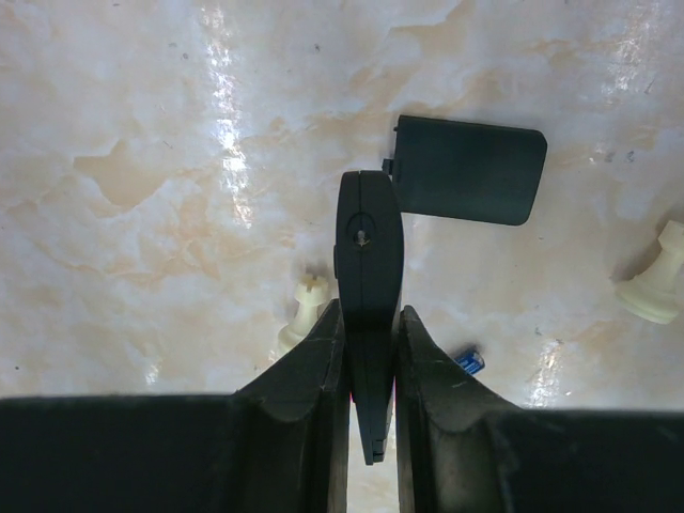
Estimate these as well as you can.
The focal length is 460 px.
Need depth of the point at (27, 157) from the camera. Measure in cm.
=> Somewhere near 21.5 centimetres.
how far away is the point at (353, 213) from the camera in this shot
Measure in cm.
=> It's 9.8 centimetres away.
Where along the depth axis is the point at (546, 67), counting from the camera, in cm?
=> The depth is 15.6 centimetres.
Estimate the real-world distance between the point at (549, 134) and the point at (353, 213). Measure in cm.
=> They're about 10.8 centimetres apart.
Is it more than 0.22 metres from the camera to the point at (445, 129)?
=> No.
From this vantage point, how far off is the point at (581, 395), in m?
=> The depth is 0.228 metres.
